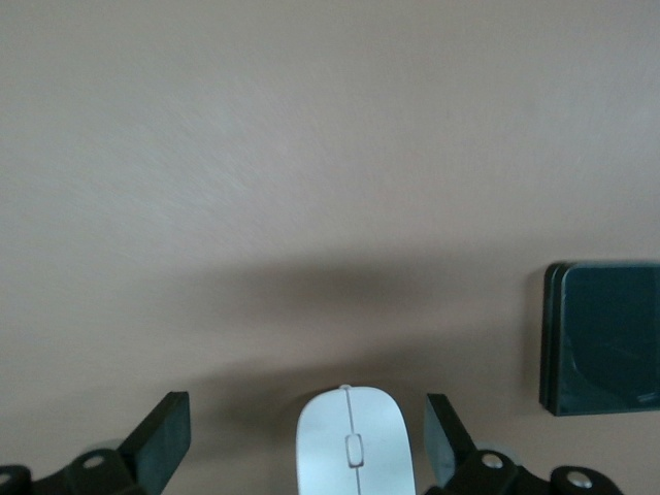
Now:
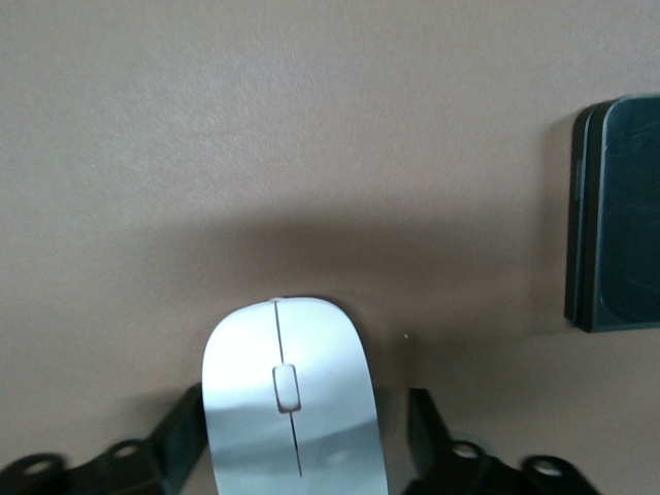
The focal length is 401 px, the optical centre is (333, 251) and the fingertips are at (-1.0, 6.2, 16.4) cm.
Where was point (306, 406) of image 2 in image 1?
[367, 463]
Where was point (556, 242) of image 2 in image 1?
[532, 350]
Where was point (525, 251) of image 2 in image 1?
[511, 354]
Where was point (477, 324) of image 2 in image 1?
[478, 402]
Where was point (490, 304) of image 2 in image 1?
[486, 389]
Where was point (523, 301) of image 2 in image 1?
[509, 388]
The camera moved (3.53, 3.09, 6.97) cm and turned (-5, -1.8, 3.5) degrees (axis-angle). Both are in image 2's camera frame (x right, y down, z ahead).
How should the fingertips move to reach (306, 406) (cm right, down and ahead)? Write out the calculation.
Same point in image 1: (367, 463)
Lens distortion: small
Corrected for the turn = (367, 463) rotated by (5, 1.8, -3.5) degrees = (389, 418)
Shift in x = 389 - 306 = 83 px
Pixels from centre = 389 - 333 = 56 px
Depth = (focal length * move right - pixels from centre * move ahead) / shift = (401 * 3.53 - 56 * 6.97) / 83 = (1415.53 - 390.32) / 83 = 1025.21 / 83 = 12.4 cm
Right of the camera = (x - centre x) * depth / focal length = (306 - 333) * 12.4 / 401 = -0.8 cm
Down from the camera = (y - centre y) * depth / focal length = (406 - 251) * 12.4 / 401 = 4.8 cm
From the fingertips = (right, down, depth) - fingertips = (-0.8, 4.8, 12.4) - (-1.0, 6.2, 16.4) = (0.2, -1.4, -4.0) cm
Would closing now pinch that exact spot? maybe
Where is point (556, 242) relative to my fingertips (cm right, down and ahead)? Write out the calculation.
Same point in image 1: (532, 350)
Lens distortion: small
Corrected for the turn = (532, 350) rotated by (5, 1.8, -3.5) degrees = (549, 302)
Shift in y = 302 - 242 = 60 px
Pixels from centre = 302 - 251 = 51 px
Depth = (focal length * move down - pixels from centre * move ahead) / shift = (401 * 3.09 - 51 * 6.97) / 60 = (1239.09 - 355.47) / 60 = 883.62 / 60 = 14.7 cm
Right of the camera = (x - centre x) * depth / focal length = (556 - 333) * 14.7 / 401 = 8.2 cm
Down from the camera = (y - centre y) * depth / focal length = (242 - 251) * 14.7 / 401 = -0.3 cm
From the fingertips = (right, down, depth) - fingertips = (8.2, -0.3, 14.7) - (-1.0, 6.2, 16.4) = (9.2, -6.5, -1.7) cm
Would closing now pinch that exact spot? no
